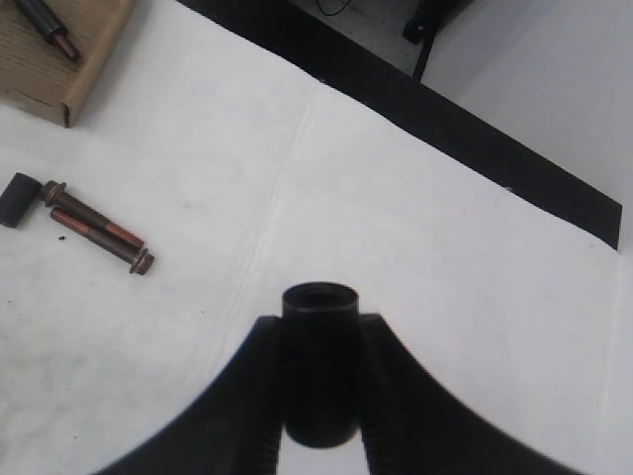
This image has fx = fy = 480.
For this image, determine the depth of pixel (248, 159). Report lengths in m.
0.403
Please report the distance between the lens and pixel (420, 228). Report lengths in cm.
45.2
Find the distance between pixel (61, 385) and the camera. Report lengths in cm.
31.8
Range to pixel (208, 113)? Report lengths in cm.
39.8
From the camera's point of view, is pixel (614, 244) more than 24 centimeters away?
yes
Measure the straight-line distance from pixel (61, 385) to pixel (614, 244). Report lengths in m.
0.556
